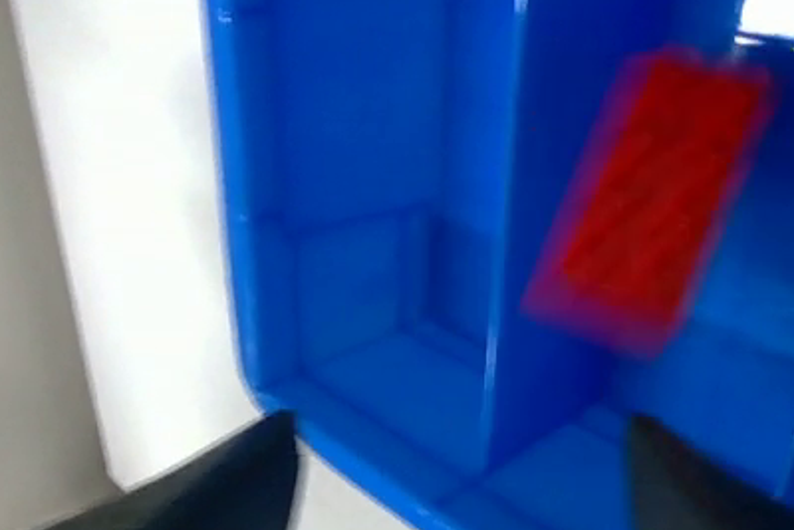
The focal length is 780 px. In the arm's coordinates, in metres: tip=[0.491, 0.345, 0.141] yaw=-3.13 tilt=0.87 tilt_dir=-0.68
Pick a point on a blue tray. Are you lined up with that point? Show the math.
Blue tray: at (425, 24)
Where the gripper would land, going straight down: (724, 301)
Gap right in the picture ≈ -0.104 m
Gap up in the picture ≈ 0.074 m
Picture right, in the arm's axes = (cos(yaw), sin(yaw)) = (cos(-3.13), sin(-3.13)) = (-1.000, -0.012)
Picture up, in the arm's axes = (-sin(yaw), cos(yaw)) = (0.012, -1.000)
Move = gap right · picture right + gap up · picture up = -0.104 · (-1.000, -0.012) + 0.074 · (0.012, -1.000) = (0.105, -0.073) m
Goal = tip + move = (0.491, 0.345) + (0.105, -0.073) = (0.596, 0.272) m
Length of the move = √(0.105² + (-0.073)²) = 0.128 m
Lined up (within 0.02 m)? 0.128 ≥ 0.02, so no
